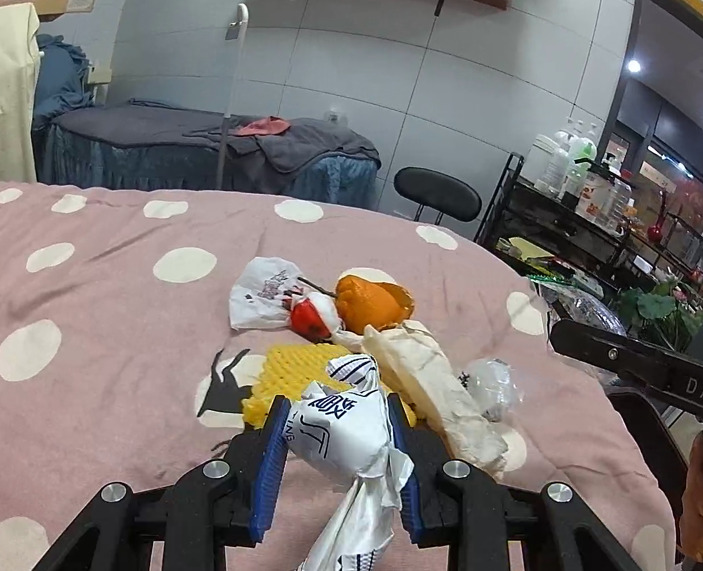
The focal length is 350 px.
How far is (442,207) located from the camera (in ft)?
3.739

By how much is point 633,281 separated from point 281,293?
401.2cm

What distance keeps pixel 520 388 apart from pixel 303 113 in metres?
1.476

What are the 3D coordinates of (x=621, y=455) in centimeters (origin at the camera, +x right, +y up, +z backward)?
(24.3, -14.2, -21.2)

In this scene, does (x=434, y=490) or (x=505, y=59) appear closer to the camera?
(x=434, y=490)

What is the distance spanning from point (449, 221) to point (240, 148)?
78.8 centimetres

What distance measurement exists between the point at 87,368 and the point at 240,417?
12.8cm

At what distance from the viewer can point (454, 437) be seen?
0.177 metres

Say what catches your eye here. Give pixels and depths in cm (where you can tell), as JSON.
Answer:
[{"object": "white plastic bag", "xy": [261, 293], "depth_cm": 27.8}, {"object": "red-and-white scrap", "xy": [310, 317], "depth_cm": 26.6}, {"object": "orange peel", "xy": [373, 302], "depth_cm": 28.8}, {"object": "crumpled white wrapper", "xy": [344, 447], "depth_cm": 9.0}, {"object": "pink polka-dot bedspread", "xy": [82, 344], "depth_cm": 21.3}, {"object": "clear wad", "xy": [492, 384]}]

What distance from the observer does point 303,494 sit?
157mm

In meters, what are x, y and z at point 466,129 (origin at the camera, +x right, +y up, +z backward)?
(0.436, 0.601, -1.192)

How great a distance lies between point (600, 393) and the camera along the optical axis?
0.294 meters

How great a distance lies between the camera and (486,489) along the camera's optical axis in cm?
6.7

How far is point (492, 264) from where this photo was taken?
0.471 m

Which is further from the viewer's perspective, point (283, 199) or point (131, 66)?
point (131, 66)

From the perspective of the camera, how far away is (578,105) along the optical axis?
3.151 ft

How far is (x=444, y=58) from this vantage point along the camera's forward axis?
111.0 centimetres

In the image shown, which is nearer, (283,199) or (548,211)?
(283,199)
